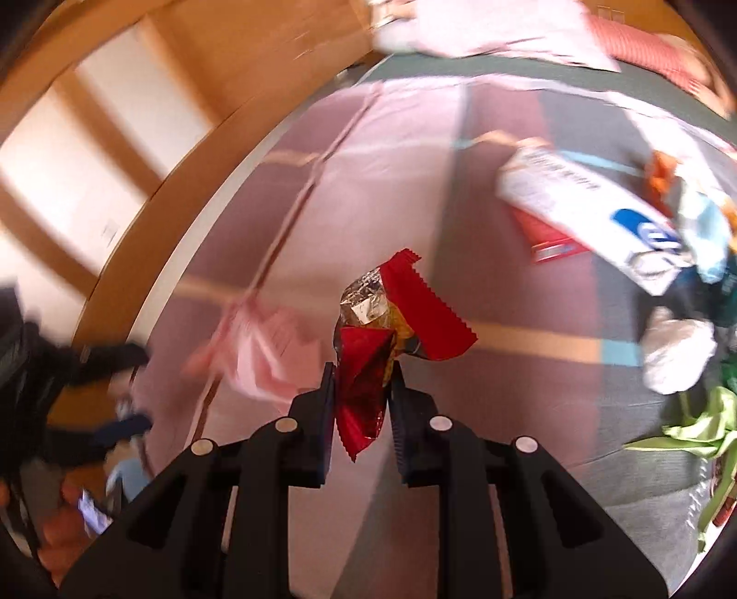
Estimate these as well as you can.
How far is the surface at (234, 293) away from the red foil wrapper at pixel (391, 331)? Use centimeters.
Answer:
19.3
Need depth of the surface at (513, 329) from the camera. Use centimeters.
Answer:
15.2
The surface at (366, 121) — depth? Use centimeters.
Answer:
33.6
